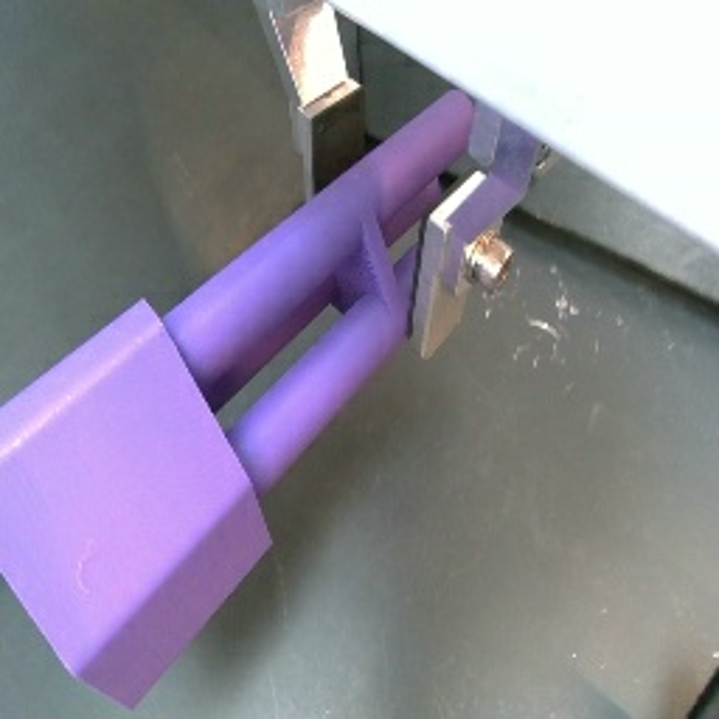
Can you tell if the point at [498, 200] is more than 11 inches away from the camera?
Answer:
No.
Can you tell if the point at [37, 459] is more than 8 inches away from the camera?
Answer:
No.
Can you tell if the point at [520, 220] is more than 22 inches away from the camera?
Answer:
No.
